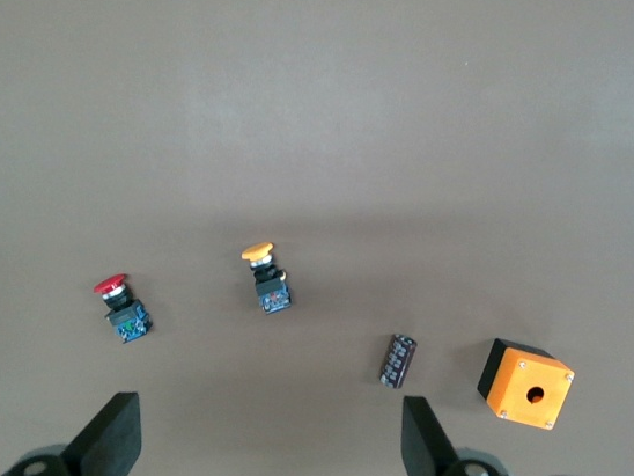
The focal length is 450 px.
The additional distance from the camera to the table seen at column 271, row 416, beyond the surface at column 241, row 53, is 8.0 cm.
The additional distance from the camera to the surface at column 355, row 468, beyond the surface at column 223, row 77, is 9.5 cm.
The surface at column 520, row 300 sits 57.5 cm from the camera.
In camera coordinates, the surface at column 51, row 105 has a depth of 51.0 cm.
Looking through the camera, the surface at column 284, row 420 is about 59.1 cm away.
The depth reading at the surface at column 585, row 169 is 55.0 cm.
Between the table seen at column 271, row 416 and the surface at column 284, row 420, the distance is 1.8 cm.
